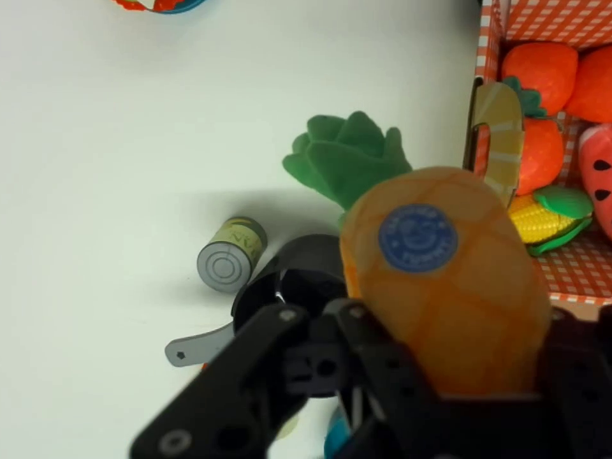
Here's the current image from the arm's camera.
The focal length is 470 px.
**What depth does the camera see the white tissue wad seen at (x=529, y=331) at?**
I'd need a view that shows the white tissue wad, and this one doesn't.

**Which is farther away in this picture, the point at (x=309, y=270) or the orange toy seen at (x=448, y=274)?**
The point at (x=309, y=270).

